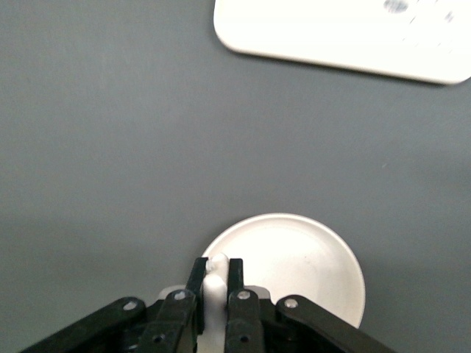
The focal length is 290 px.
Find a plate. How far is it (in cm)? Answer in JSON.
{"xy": [309, 264], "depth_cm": 33.2}
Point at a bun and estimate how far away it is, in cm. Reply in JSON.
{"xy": [213, 283], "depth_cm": 12.7}
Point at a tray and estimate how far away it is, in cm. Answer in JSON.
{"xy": [331, 33], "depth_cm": 31.7}
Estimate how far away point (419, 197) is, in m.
0.34
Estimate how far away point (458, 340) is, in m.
0.35
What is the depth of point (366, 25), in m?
0.32
